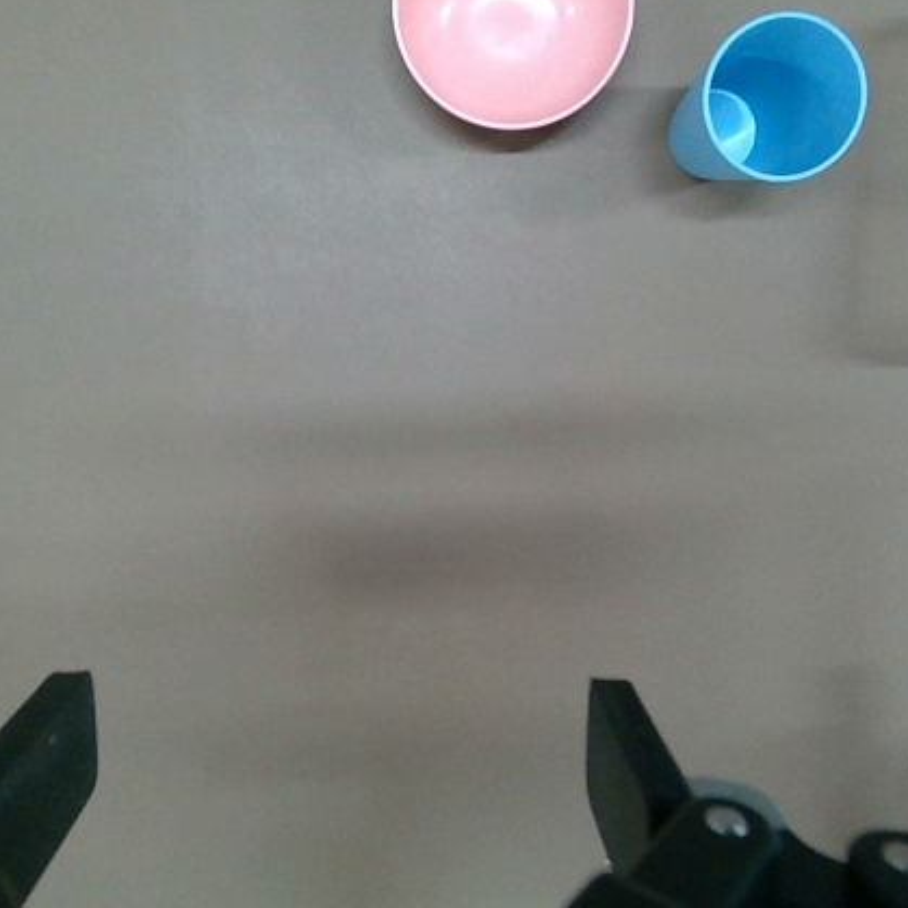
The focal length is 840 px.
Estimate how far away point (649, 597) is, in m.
0.562
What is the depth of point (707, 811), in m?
0.107
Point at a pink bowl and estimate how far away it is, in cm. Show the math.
Pixel: (514, 3)
Edges: (393, 4), (633, 4)
Apparent span = 633 - 393 = 240 px
Physical span: about 13.5 cm
Depth = focal length * physical span / apparent span = 840 * 13.5 / 240 = 47.2 cm
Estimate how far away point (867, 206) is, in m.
0.530
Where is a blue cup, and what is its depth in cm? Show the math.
Pixel: (779, 100)
Edges: (768, 14), (768, 183)
Apparent span = 183 - 14 = 169 px
Physical span: about 9.2 cm
Depth = focal length * physical span / apparent span = 840 * 9.2 / 169 = 45.7 cm
